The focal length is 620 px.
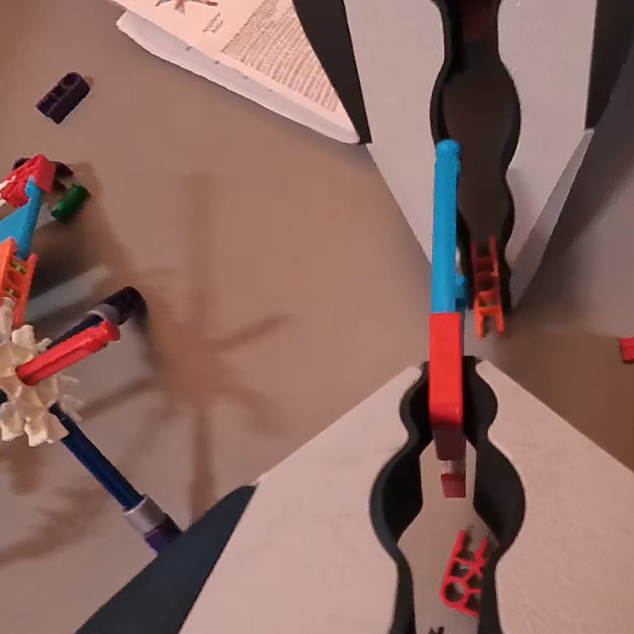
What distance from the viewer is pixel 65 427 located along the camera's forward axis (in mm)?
195

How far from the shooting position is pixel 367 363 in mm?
226

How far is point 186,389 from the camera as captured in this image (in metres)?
0.24

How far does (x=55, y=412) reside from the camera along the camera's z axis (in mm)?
197

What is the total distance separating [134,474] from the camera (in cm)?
23.6

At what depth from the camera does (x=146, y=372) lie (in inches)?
10.00

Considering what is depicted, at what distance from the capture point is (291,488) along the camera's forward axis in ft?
0.31
